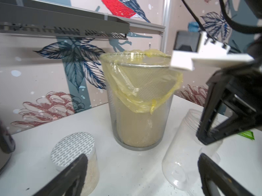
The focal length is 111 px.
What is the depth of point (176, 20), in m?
0.730
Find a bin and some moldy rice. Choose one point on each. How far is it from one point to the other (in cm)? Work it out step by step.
Bin: at (155, 129), depth ≈ 35.8 cm
Moldy rice: at (91, 173), depth ≈ 25.6 cm
Gap across the image ≈ 17.4 cm
Depth gap = 35.8 − 25.6 = 10.2 cm
Total distance = √(gap across the image² + depth gap²) = √(17.4² + 10.2²) = 20.2 cm
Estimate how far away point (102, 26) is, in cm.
40.3
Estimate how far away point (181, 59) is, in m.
0.142
